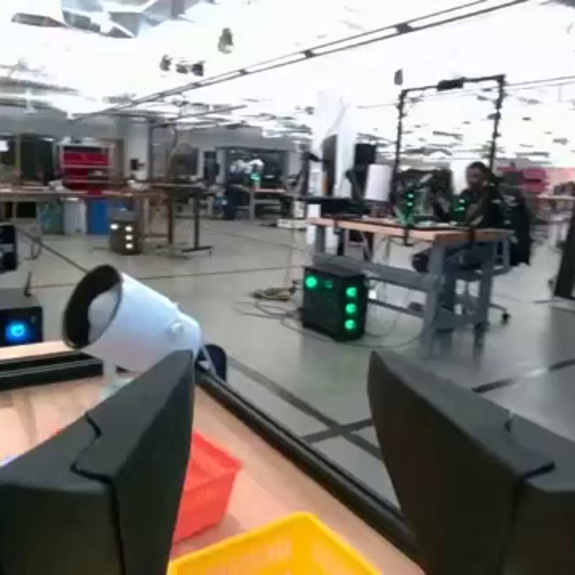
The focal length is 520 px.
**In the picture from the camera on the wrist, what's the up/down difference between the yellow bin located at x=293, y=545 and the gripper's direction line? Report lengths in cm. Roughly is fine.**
Down by 24 centimetres.

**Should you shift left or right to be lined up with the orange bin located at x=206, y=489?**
Left.

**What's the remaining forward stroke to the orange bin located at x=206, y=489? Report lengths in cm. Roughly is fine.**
24 centimetres.

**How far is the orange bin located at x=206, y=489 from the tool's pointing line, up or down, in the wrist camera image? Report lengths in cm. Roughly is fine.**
Down by 25 centimetres.

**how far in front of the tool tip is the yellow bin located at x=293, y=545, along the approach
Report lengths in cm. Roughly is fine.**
18 centimetres.

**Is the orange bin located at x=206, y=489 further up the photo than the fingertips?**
No.

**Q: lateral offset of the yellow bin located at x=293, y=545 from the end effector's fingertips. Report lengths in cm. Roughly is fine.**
Right by 3 centimetres.

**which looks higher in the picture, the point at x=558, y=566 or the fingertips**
The fingertips.

